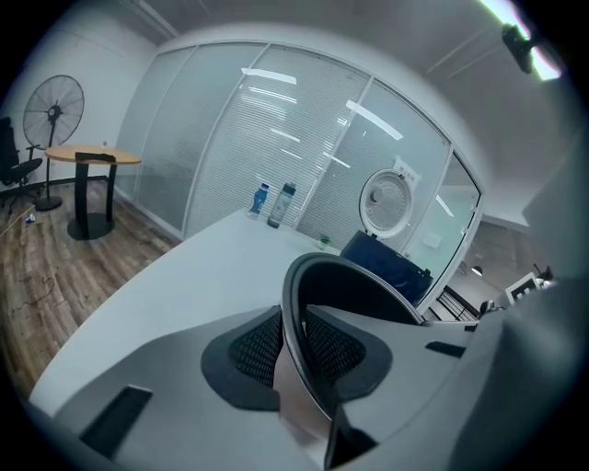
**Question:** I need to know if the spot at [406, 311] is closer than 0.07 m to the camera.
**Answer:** nope

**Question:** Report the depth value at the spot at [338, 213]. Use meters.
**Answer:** around 1.167 m

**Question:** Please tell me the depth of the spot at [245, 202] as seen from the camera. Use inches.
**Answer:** around 46.7 in

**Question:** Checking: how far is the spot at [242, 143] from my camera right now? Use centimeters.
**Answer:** around 104.1 cm

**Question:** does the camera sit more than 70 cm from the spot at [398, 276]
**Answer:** nope

